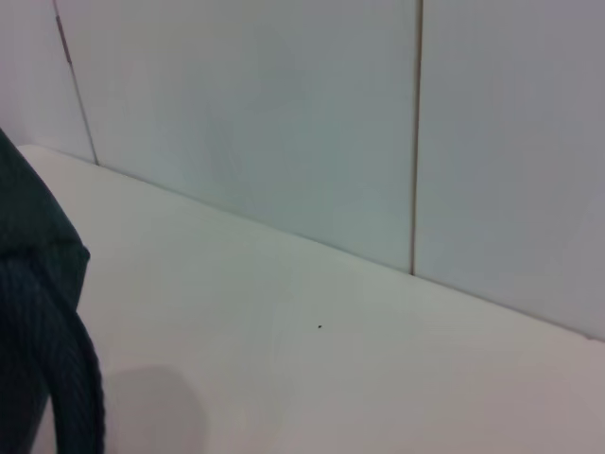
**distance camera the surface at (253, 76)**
Around 405 mm.

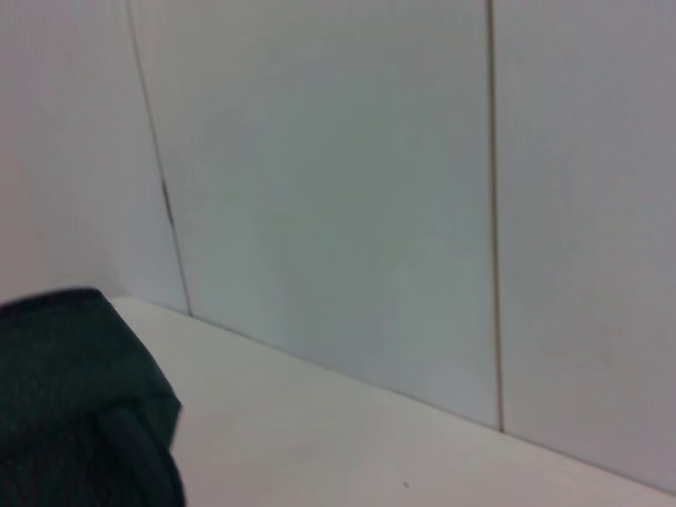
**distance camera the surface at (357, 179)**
Around 450 mm.

